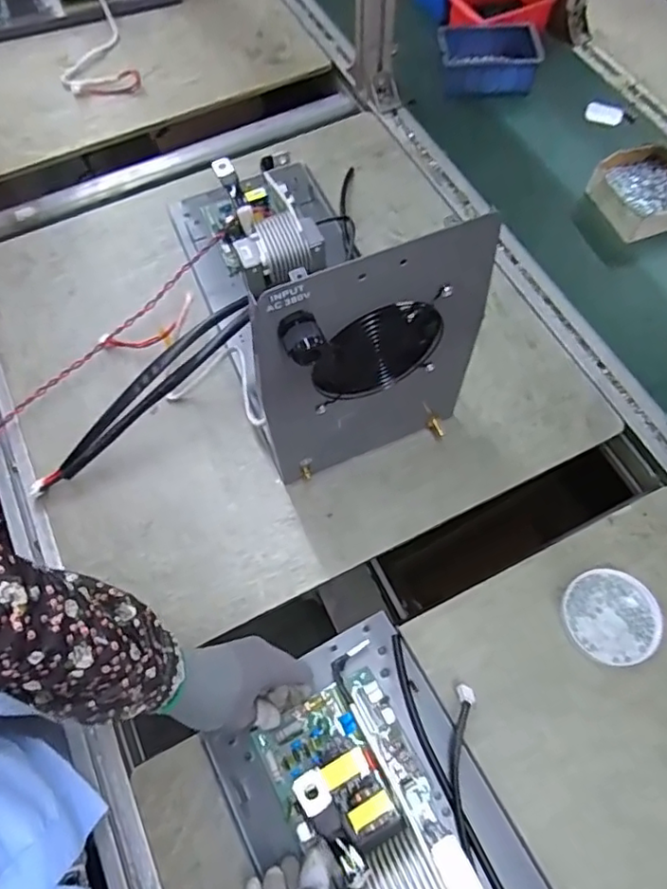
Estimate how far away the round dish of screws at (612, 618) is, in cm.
57.3
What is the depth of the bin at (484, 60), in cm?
91.6
